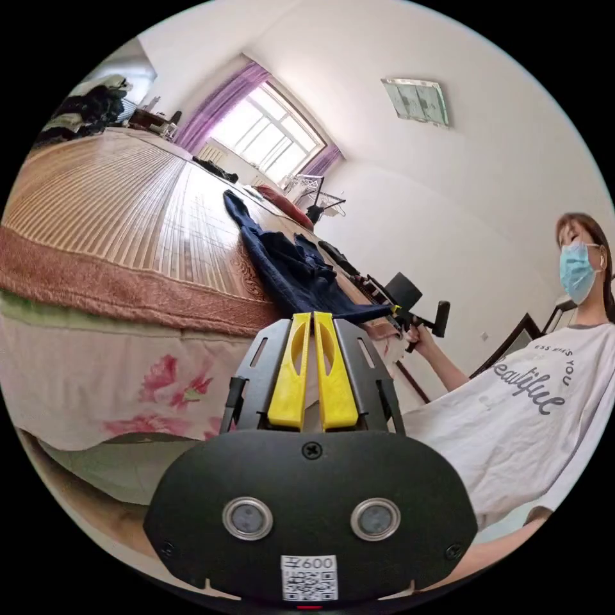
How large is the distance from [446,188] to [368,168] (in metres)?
2.557

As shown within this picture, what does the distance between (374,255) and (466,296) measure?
88.97 inches

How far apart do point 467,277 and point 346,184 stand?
14.195ft

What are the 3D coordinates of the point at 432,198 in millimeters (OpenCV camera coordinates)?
(2904, -2711, 3207)

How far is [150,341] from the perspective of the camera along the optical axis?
14.9 centimetres

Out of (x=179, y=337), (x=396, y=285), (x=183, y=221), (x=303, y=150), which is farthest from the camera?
(x=303, y=150)

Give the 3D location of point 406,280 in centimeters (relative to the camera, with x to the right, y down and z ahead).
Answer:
(185.1, -62.4, 318.0)

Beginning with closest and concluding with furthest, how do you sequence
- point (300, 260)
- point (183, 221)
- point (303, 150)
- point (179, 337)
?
point (179, 337), point (183, 221), point (300, 260), point (303, 150)

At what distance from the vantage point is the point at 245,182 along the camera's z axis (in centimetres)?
429.2

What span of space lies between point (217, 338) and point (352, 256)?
4.576 metres

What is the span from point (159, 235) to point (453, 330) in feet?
13.394

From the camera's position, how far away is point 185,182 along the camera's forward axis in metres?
0.537

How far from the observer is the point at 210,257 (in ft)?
1.062

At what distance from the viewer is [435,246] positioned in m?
3.184

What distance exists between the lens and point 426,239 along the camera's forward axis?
130.06 inches

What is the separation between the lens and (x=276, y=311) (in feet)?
1.194

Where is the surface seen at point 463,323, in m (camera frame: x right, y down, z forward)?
(2.966, 0.205, 2.765)

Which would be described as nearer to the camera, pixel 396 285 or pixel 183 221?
pixel 183 221

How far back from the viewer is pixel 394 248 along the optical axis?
12.265ft

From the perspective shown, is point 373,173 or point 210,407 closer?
point 210,407

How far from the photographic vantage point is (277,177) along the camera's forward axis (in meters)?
4.762

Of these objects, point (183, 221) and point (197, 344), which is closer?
point (197, 344)

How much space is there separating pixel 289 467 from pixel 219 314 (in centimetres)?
23.6
